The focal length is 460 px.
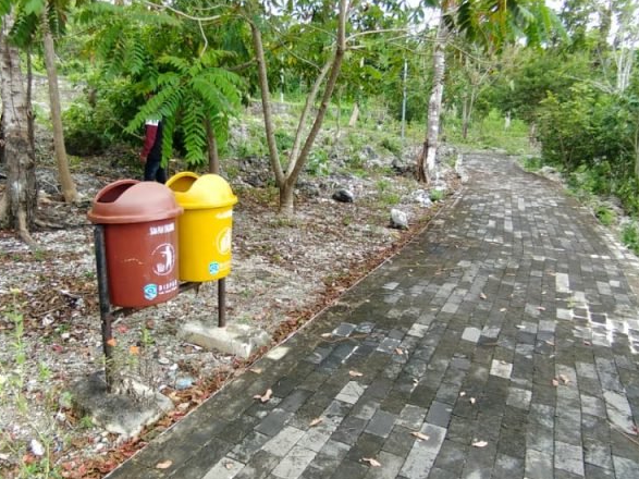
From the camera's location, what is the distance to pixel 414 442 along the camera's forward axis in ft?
8.35

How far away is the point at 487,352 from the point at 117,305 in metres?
2.70

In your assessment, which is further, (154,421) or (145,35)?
(145,35)

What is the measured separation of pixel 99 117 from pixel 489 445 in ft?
28.8

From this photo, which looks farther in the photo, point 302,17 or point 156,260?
point 302,17

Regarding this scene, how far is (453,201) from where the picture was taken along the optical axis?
32.7 ft

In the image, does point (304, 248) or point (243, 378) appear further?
point (304, 248)

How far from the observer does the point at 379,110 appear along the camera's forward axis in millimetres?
22942

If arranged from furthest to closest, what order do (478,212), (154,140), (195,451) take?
(478,212), (154,140), (195,451)

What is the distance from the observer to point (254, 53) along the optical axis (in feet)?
21.5

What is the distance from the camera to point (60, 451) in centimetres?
221

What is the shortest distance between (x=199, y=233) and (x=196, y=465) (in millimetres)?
1340

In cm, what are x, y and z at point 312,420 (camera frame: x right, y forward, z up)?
(-5, 265, -104)

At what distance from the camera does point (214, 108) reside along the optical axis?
4104mm

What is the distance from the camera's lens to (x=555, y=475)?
7.93ft

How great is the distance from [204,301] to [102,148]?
645 cm

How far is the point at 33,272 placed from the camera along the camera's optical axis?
404 centimetres

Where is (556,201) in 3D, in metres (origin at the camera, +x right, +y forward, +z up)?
(5.09, 10.53, 0.81)

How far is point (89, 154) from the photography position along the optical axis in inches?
353

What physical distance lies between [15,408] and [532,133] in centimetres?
2514

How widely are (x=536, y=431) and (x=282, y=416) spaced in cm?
144

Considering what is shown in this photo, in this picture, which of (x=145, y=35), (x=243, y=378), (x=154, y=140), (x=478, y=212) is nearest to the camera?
(x=243, y=378)

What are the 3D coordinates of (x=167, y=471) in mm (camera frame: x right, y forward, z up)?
(-743, 2167, -1124)
